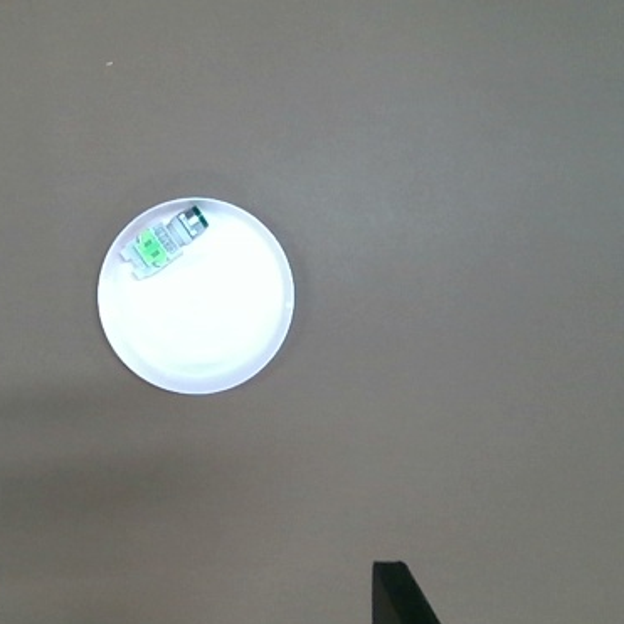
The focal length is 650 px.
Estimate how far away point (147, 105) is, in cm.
61.2
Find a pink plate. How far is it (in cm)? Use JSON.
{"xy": [195, 330], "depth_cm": 62.4}
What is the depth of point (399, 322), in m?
0.629
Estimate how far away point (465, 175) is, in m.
0.617
